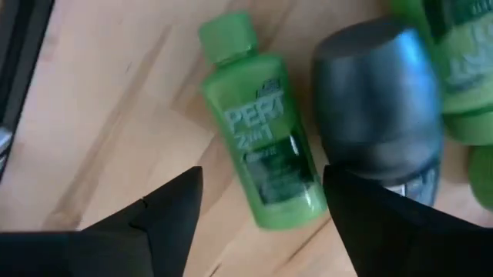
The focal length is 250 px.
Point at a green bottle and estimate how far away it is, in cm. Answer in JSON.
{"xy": [247, 88], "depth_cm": 9.7}
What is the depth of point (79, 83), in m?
0.12
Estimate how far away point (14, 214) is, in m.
0.15
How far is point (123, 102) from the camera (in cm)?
12.3
